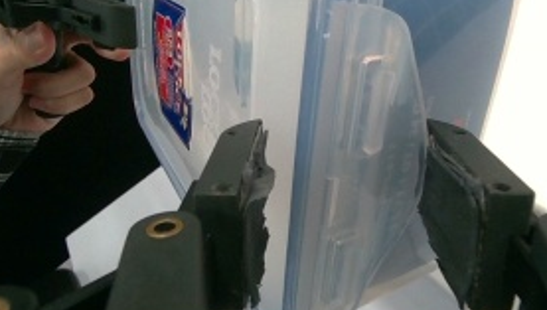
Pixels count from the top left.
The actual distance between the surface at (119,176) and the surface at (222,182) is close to 1.382 meters.
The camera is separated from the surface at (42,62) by 0.300 meters.
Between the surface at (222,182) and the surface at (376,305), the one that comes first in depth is the surface at (222,182).
